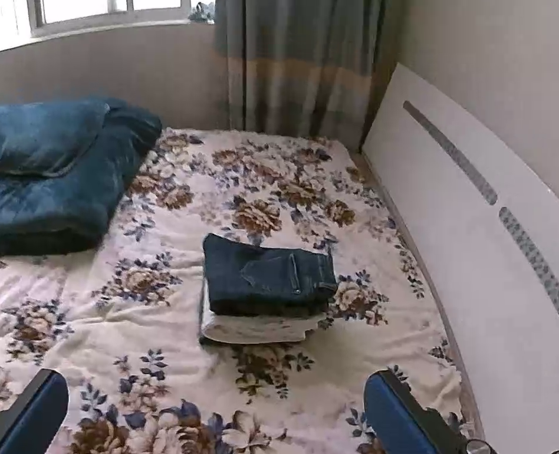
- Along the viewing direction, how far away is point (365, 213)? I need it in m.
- 1.25 m
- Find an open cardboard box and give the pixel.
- There isn't an open cardboard box in this view.
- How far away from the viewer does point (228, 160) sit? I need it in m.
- 1.38 m
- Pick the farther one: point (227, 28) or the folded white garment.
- Point (227, 28)
